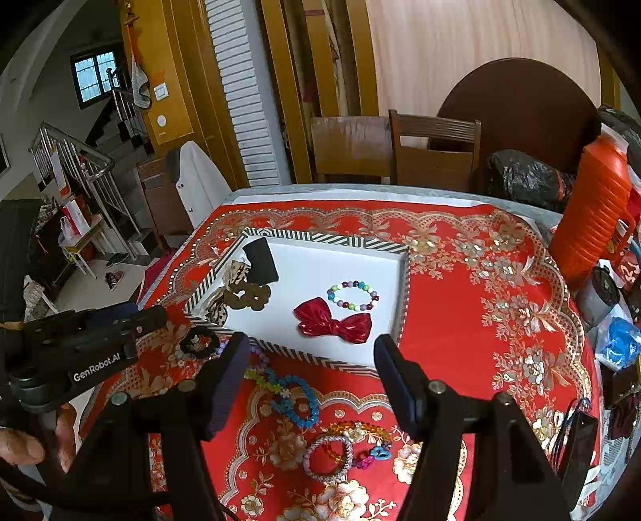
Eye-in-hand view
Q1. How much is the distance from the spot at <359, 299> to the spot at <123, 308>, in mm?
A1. 316 mm

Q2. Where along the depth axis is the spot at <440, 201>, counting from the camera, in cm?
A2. 55.1 cm

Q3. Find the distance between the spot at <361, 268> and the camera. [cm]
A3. 42.0 cm

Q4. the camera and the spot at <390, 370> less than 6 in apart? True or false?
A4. true

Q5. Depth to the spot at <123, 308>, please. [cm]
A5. 17.1 cm

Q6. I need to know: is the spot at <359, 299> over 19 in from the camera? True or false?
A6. false

